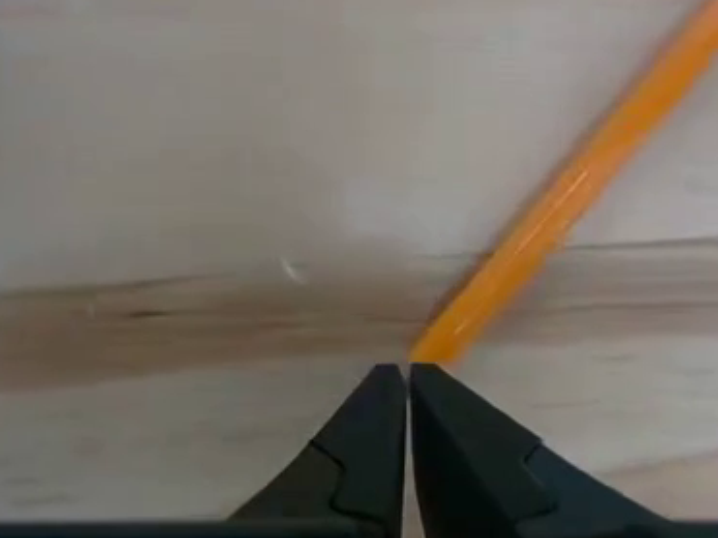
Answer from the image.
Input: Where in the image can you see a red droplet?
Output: No red droplet in view
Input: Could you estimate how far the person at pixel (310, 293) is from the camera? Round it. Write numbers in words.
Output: Person not found
Input: What's the z-distance of the orange pencil at pixel (606, 132) from the camera? Round it. Write numbers in words.
Output: Five inches
